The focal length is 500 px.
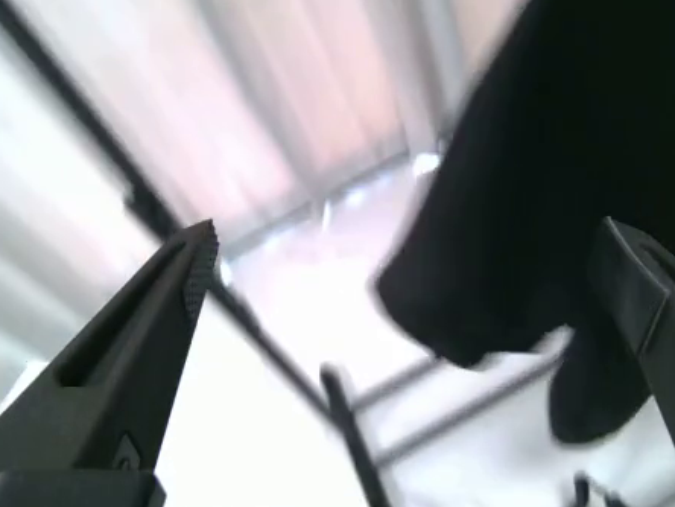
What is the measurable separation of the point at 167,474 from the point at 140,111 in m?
0.89

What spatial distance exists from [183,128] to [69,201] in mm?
366

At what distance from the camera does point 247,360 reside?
132.5cm

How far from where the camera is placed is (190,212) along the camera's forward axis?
149.6cm

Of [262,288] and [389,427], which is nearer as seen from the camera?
[389,427]

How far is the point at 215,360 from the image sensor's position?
1.36 m

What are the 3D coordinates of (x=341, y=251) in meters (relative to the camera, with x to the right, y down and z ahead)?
(0.012, -0.004, 1.464)

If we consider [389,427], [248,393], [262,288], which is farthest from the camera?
[262,288]

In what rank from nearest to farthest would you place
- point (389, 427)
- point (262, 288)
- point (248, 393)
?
1. point (389, 427)
2. point (248, 393)
3. point (262, 288)

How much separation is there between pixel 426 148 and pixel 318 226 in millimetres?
424

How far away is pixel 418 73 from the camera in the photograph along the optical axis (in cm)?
142.3

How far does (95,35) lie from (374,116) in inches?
30.17

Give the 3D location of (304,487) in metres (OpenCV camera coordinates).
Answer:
(-0.068, 0.495, 1.048)

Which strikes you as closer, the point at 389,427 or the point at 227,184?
the point at 389,427

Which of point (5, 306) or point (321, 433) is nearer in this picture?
point (321, 433)

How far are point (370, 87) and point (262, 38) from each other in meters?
0.35

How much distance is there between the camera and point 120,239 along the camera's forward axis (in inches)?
58.41

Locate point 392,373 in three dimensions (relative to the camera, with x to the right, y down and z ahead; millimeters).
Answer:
(130, 280, 1149)

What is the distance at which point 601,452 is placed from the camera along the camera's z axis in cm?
88.4

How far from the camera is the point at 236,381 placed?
50.84 inches

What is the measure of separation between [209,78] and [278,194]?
0.43 metres

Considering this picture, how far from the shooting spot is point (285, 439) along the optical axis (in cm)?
113.7

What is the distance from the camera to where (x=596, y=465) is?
0.88 m
